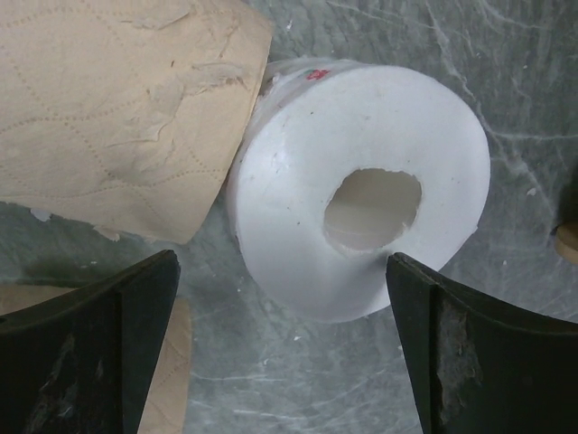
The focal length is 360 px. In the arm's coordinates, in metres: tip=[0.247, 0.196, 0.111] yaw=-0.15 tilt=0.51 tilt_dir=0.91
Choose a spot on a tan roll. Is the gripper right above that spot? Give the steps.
Tan roll: pixel (129, 95)
Where the gripper would land: (288, 254)
Gap right in the image ≈ -0.050 m
Gap up in the image ≈ 0.065 m
Image right, in the arm's axes = (cos(yaw), sin(yaw)) = (cos(-0.15), sin(-0.15)) = (0.989, -0.149)
Image up, in the arm's axes = (-sin(yaw), cos(yaw)) = (0.149, 0.989)
Move = gap right × image right + gap up × image up = -0.050 × (0.989, -0.149) + 0.065 × (0.149, 0.989) = (-0.040, 0.072) m
Target = tip + move = (0.247, 0.196) + (-0.040, 0.072) = (0.207, 0.268) m
Length of the move = √((-0.040)² + 0.072²) = 0.082 m
Lined up (within 0.02 m)? 0.082 ≥ 0.02, so no
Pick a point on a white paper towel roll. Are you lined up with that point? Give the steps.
White paper towel roll: pixel (362, 165)
Where the gripper would land: (288, 254)
Gap right in the image ≈ 0.025 m
Gap up in the image ≈ 0.040 m
Image right, in the arm's axes = (cos(yaw), sin(yaw)) = (cos(-0.15), sin(-0.15)) = (0.989, -0.149)
Image up, in the arm's axes = (-sin(yaw), cos(yaw)) = (0.149, 0.989)
Move = gap right × image right + gap up × image up = 0.025 × (0.989, -0.149) + 0.040 × (0.149, 0.989) = (0.031, 0.036) m
Target = tip + move = (0.247, 0.196) + (0.031, 0.036) = (0.278, 0.232) m
Length of the move = √(0.031² + 0.036²) = 0.048 m
Lined up (within 0.02 m)? 0.048 ≥ 0.02, so no
